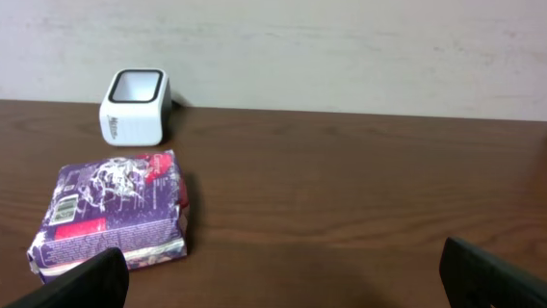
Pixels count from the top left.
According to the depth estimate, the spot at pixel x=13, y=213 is 34.4cm from the camera.
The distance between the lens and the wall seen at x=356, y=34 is 54.4cm.
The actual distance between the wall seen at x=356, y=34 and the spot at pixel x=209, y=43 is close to 26.0cm.
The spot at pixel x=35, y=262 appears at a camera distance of 24.9cm.
